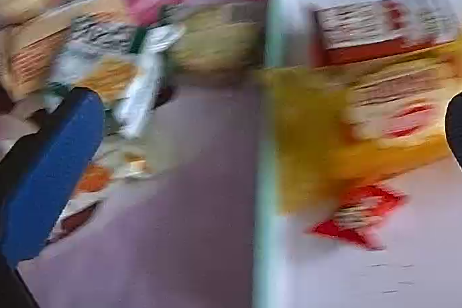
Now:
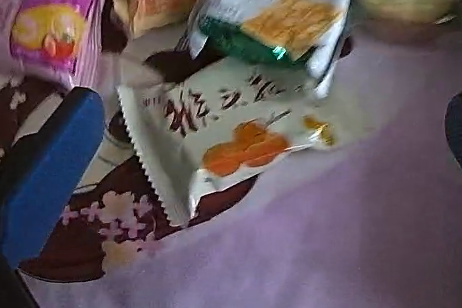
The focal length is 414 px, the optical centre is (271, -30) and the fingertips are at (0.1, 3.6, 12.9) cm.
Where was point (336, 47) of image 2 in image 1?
[141, 98]
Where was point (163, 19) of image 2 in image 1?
[36, 84]
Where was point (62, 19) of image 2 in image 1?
out of view
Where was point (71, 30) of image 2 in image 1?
out of view
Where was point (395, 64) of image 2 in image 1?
[206, 105]
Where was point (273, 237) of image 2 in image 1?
[114, 249]
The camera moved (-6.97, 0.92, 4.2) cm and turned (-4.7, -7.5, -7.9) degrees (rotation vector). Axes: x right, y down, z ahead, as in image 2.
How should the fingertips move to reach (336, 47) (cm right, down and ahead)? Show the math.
In image 1: (141, 98)
Lens distortion: too large to triangulate
Depth by eye ≈ 15.6 cm
Right of the camera = (x - centre x) × depth / focal length = (336 - 271) × 15.6 / 414 = 2.4 cm
Down from the camera = (y - centre y) × depth / focal length = (47 - (-30)) × 15.6 / 414 = 2.9 cm
Offset = (right, down, depth) - fingertips = (2.4, 2.9, 15.6) - (0.1, 3.6, 12.9) = (2.3, -0.7, 2.7) cm
Between the fingers? no
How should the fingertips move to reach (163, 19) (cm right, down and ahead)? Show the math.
In image 1: (36, 84)
Lens distortion: too large to triangulate
Depth by eye ≈ 20.8 cm
Right of the camera ≈ -5.6 cm
Down from the camera ≈ 2.5 cm
Offset = (right, down, depth) - fingertips = (-5.6, 2.5, 20.8) - (0.1, 3.6, 12.9) = (-5.7, -1.1, 7.9) cm
Between the fingers? no
